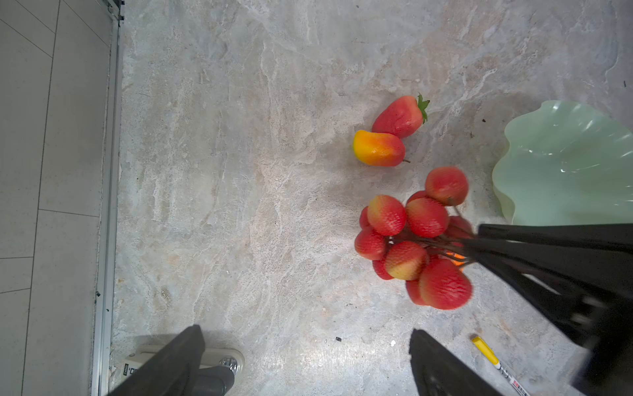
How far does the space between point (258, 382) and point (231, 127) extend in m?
0.361

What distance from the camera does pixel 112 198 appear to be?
1.164 ft

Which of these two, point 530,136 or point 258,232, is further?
point 530,136

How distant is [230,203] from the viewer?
342 mm

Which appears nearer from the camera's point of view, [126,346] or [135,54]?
[126,346]

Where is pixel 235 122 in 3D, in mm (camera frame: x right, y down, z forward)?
(-118, -123, 357)

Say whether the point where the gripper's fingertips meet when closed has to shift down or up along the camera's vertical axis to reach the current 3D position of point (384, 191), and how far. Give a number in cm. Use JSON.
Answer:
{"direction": "up", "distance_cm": 7.0}

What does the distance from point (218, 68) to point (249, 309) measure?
0.362 metres

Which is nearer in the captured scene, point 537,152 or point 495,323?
point 495,323

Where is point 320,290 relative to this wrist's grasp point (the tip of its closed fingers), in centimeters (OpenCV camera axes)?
(1.9, 7.0, 24.1)

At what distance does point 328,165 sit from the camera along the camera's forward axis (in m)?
0.358

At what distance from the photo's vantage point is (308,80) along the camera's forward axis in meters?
0.372

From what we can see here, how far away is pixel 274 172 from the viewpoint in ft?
1.147

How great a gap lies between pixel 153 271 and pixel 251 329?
169 mm

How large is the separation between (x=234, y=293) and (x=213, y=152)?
0.206 m

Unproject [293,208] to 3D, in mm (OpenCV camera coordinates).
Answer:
(-24, 5, 346)

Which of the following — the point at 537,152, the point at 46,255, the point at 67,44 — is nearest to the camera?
the point at 46,255

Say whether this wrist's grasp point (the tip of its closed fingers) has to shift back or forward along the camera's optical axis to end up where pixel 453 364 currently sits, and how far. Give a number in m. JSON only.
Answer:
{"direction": "back", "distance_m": 0.022}

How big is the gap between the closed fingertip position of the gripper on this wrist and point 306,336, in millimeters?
267

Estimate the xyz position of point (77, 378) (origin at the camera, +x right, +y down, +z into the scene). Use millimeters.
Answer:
(-347, 244, 332)

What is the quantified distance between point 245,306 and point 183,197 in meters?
0.184

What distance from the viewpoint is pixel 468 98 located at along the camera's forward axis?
388 mm

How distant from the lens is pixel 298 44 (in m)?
0.379

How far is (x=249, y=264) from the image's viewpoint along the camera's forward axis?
0.334 metres

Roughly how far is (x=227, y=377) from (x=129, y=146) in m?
0.358

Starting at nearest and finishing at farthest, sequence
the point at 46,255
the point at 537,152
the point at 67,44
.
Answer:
the point at 46,255, the point at 67,44, the point at 537,152

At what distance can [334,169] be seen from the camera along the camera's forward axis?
357mm
